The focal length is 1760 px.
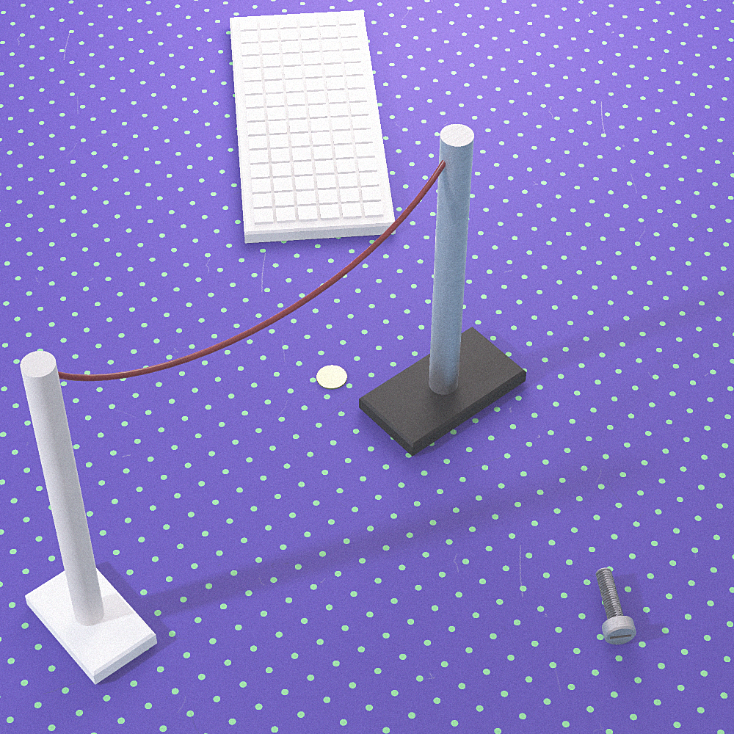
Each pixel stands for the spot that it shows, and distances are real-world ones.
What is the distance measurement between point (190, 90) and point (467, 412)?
0.471 meters

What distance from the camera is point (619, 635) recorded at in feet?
4.060

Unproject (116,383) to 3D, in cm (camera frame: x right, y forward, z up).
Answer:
(-20.1, 140.8, -1.3)

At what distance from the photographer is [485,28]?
5.619ft

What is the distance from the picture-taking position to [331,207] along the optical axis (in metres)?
1.520

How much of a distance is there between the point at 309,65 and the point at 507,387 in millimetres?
427

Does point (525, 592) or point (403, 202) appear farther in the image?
point (403, 202)

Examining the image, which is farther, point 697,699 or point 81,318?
point 81,318

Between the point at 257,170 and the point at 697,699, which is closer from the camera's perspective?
the point at 697,699

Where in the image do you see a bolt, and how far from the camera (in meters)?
[616, 620], 1.235 meters

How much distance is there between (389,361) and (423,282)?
0.094 m

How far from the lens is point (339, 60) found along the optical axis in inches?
65.05

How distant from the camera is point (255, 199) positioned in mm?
1526

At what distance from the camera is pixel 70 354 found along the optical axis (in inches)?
56.26

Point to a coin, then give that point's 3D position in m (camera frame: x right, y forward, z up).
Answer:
[331,377], at (-0.029, 1.411, -0.009)

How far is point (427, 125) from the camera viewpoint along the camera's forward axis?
1.618m

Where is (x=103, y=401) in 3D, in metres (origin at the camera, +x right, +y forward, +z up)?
(-0.209, 1.396, -0.027)

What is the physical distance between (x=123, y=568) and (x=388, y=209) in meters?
0.417

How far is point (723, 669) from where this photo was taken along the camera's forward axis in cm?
123.5
